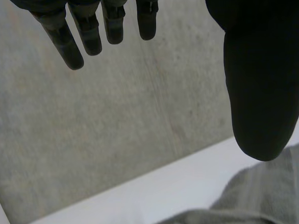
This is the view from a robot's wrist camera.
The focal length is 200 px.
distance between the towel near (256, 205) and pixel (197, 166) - 0.304 meters
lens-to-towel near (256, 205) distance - 0.341 meters
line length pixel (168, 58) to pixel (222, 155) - 0.377 meters
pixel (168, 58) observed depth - 0.698 meters
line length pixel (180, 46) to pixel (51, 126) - 0.502 meters
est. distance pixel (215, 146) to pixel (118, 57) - 0.473 meters
